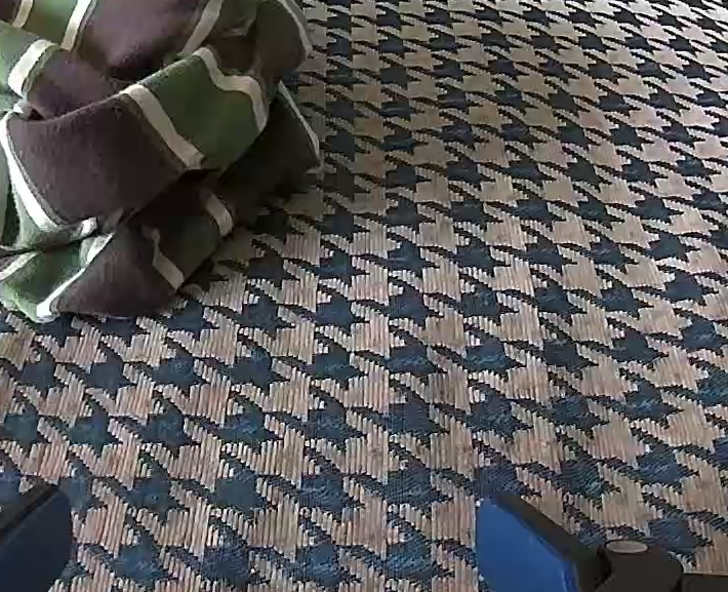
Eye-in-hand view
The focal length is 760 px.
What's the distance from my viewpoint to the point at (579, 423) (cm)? 21.9 cm
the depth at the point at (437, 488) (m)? 0.206 m
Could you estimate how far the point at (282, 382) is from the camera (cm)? 23.3 cm
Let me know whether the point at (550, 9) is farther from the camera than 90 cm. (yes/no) No
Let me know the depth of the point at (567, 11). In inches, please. 14.4 in
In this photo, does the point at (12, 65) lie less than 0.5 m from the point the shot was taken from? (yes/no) Yes
